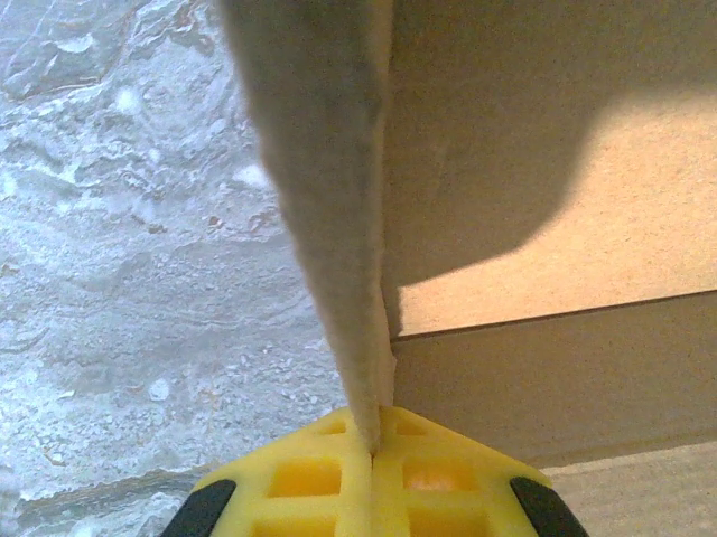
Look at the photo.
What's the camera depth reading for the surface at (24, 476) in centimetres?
21.1 centimeters

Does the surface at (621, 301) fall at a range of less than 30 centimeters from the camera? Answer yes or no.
Yes

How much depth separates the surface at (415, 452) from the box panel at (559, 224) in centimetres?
2.7 centimeters

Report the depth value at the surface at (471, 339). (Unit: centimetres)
13.0 centimeters

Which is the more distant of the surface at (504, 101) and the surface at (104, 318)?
The surface at (104, 318)

